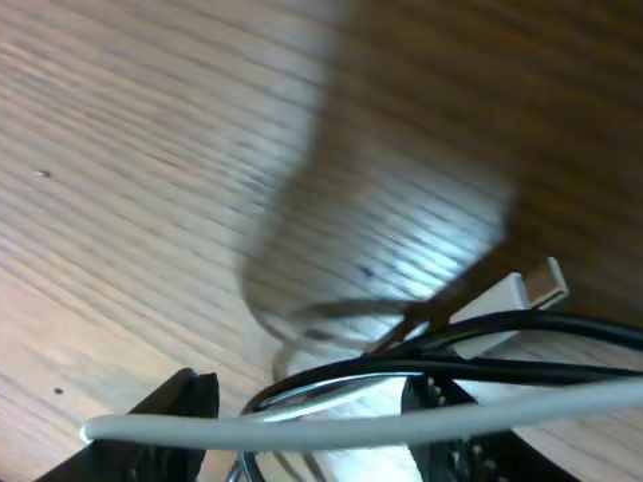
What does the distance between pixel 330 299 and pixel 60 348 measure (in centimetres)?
11.2

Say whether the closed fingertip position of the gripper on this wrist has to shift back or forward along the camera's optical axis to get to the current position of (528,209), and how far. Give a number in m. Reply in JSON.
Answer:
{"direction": "back", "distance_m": 0.021}

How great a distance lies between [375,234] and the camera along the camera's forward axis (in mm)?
86

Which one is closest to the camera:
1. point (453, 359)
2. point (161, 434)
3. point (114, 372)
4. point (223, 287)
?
point (161, 434)

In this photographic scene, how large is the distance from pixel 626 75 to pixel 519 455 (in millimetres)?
55

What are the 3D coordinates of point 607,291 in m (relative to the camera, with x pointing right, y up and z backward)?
(0.050, -0.009, -0.077)

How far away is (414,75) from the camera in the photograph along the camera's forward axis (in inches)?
2.72

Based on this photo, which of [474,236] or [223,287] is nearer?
[474,236]

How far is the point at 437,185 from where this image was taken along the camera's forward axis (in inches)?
3.05

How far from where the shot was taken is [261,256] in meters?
0.099

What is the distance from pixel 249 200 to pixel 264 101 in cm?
2.2

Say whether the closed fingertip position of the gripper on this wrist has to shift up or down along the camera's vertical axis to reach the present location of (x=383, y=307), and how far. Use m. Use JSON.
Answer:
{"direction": "up", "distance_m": 0.020}

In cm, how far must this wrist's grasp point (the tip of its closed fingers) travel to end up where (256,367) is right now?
2.9

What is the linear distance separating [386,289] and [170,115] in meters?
0.057

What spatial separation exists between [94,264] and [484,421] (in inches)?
4.17

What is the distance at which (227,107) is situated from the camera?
0.083m

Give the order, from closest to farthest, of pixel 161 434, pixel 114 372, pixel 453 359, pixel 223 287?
pixel 161 434, pixel 453 359, pixel 223 287, pixel 114 372

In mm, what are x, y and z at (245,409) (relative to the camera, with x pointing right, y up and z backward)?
(-22, -48, -122)

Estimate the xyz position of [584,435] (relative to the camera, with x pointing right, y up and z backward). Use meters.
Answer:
(0.057, -0.042, -0.095)

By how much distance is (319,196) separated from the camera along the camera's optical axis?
86 mm

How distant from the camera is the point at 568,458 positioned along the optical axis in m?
0.100

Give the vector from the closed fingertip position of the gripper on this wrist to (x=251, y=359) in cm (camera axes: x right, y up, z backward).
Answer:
(-1.6, 0.1, -2.4)

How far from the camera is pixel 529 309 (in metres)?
0.077

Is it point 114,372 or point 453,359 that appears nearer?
point 453,359

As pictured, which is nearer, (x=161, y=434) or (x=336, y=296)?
(x=161, y=434)

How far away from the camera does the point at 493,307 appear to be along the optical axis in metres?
0.081
